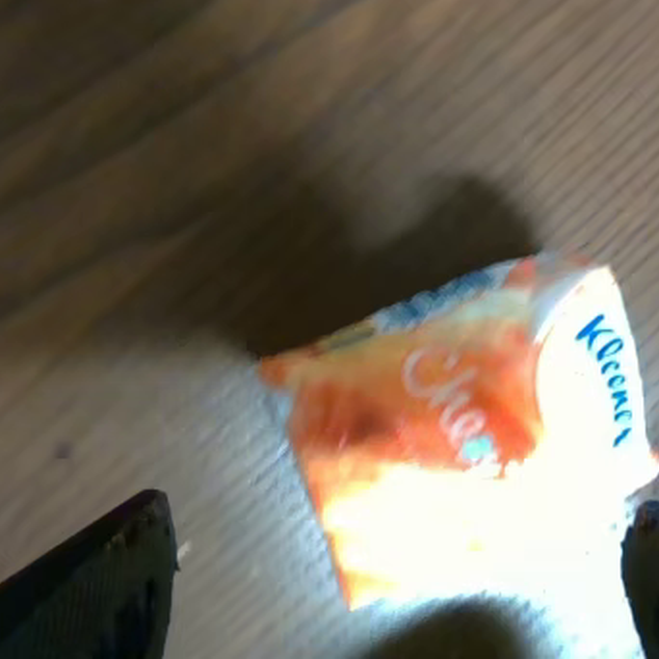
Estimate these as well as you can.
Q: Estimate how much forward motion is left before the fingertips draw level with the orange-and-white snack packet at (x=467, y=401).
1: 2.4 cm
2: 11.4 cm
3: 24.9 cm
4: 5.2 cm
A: 1: 2.4 cm
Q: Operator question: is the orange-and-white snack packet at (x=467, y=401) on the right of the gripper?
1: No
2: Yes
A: 2: Yes
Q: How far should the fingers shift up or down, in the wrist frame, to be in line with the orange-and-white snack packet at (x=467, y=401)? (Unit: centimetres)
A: up 0.8 cm
